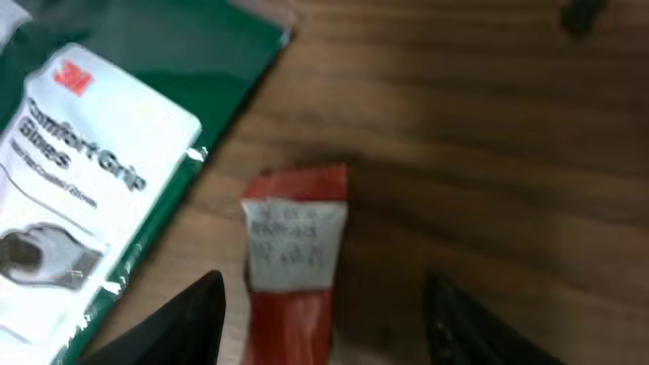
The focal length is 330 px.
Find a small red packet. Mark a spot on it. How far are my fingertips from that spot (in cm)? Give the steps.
Where the fingertips would meet: pixel (320, 301), depth ~ 9.5 cm
Small red packet: pixel (294, 252), depth ~ 9.0 cm
Forward = object depth - fingertip depth = 9.0 - 9.5 = -0.5 cm
Right of the fingertips ~ -0.7 cm
Down from the fingertips ~ -1.5 cm
Straight-line distance = sqrt(forward**2 + right**2 + down**2) = sqrt((-0.5)**2 + (-0.7)**2 + (-1.5)**2) = 1.7 cm
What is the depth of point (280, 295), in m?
0.09
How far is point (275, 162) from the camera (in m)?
0.11
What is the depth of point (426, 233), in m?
0.10
